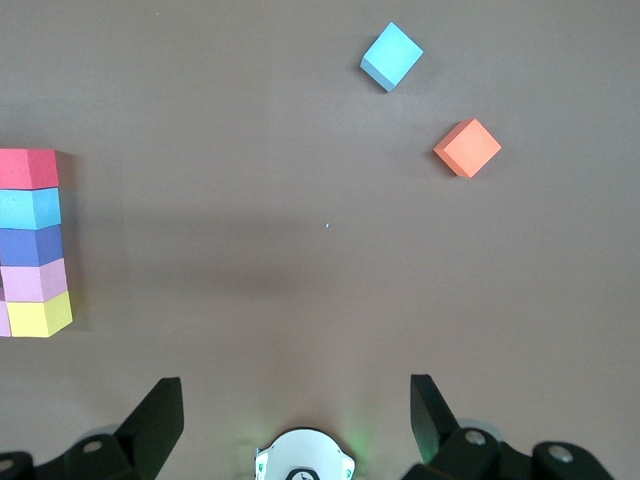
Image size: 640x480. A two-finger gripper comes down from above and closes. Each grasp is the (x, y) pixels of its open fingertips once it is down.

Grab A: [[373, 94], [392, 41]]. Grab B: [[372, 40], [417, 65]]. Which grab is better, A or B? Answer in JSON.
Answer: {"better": "B", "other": "finger_hits_object"}

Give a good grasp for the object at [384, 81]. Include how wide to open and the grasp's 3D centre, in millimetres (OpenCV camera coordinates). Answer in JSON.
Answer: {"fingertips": [[368, 40], [410, 79]], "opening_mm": 82, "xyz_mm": [98, -264, 560]}

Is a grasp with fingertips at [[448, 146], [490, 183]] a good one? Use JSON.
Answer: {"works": false, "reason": "finger_hits_object"}

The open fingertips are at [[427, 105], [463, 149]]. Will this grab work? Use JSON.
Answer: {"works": false, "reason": "finger_hits_object"}

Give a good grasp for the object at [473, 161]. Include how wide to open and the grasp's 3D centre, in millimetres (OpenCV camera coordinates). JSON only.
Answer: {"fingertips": [[444, 128], [484, 169]], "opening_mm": 89, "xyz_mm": [216, -141, 586]}

